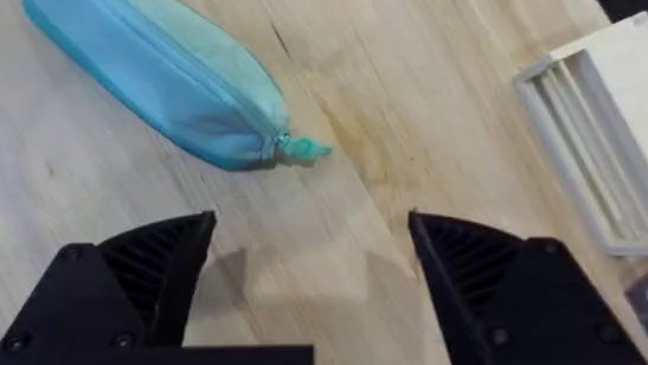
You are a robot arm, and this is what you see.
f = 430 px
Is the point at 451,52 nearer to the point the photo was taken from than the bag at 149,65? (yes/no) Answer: no
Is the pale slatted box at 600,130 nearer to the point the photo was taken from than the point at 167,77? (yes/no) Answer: no
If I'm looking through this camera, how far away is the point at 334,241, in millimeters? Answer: 354 millimeters
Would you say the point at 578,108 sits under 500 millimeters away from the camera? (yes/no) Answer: yes
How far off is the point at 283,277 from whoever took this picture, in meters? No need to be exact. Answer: 0.34 meters
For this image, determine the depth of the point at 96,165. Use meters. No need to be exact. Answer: 0.33 meters
